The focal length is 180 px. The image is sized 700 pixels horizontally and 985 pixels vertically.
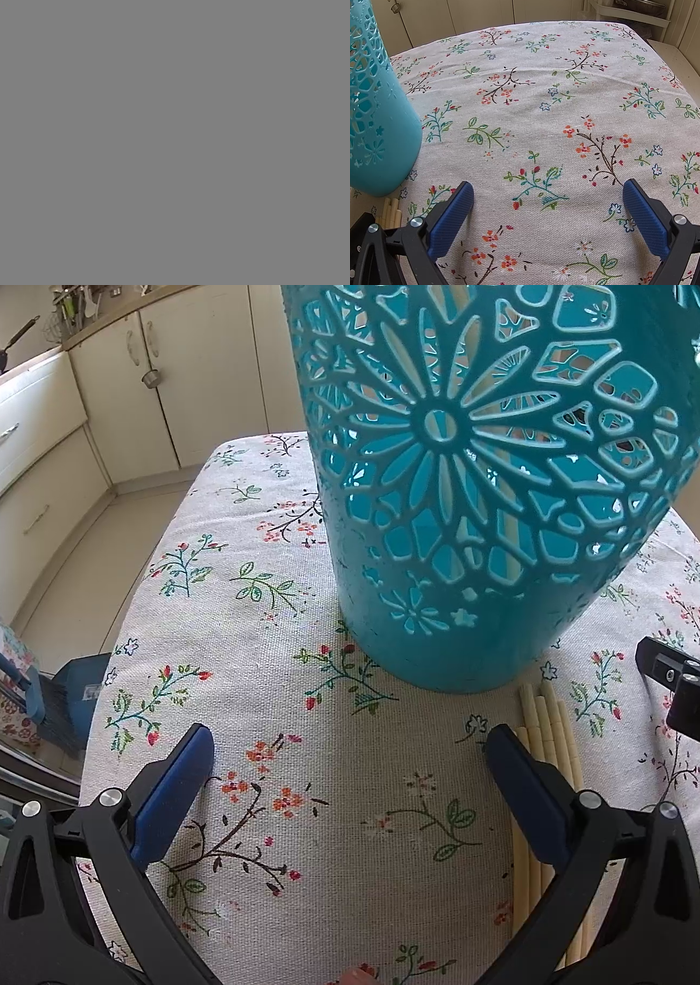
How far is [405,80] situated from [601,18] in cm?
74.3

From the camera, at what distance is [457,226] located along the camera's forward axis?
0.089 metres

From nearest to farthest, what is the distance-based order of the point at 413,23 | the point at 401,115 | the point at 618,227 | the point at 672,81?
the point at 618,227 → the point at 401,115 → the point at 672,81 → the point at 413,23

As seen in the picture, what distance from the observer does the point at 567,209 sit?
0.106 metres

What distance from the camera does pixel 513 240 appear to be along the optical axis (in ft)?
0.331

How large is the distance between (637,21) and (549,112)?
2.748 feet

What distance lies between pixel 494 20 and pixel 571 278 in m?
1.077

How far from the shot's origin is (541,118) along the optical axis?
5.72 inches

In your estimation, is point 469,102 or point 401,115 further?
point 469,102

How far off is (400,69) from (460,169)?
0.729 ft

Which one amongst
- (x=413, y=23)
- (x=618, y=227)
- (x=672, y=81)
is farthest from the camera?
(x=413, y=23)

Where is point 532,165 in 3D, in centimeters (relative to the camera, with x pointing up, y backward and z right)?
(-1.6, -12.6, 0.5)

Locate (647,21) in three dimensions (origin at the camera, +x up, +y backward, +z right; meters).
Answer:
(0.507, -0.503, 0.493)

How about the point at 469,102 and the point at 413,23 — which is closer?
the point at 469,102

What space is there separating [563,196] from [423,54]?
285mm

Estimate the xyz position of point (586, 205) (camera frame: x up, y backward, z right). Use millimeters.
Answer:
(-40, -106, 38)

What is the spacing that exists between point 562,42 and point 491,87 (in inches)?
4.47

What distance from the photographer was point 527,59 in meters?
0.190

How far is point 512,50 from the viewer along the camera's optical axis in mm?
204

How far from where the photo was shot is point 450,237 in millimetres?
80

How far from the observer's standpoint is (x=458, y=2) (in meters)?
0.723

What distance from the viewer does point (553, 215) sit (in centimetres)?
10.6

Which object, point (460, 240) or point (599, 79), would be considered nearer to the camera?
point (460, 240)
